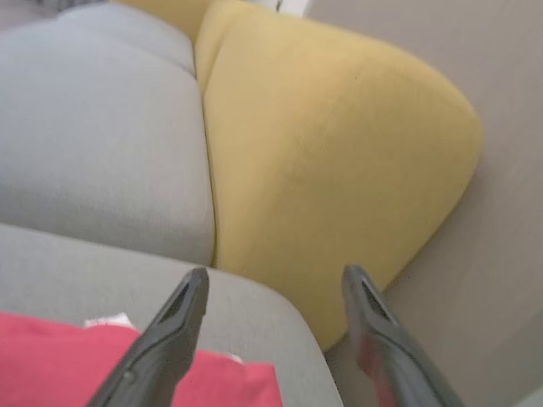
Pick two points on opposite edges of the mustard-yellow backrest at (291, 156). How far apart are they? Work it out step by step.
Real size ~ 39.5 cm
Edges: (214, 259), (379, 41)
Apparent size = sqrt((379 - 214)**2 + (259 - 41)**2) = 273 px
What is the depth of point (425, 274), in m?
0.575
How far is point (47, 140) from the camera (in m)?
0.478
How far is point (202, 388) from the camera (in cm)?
20.3
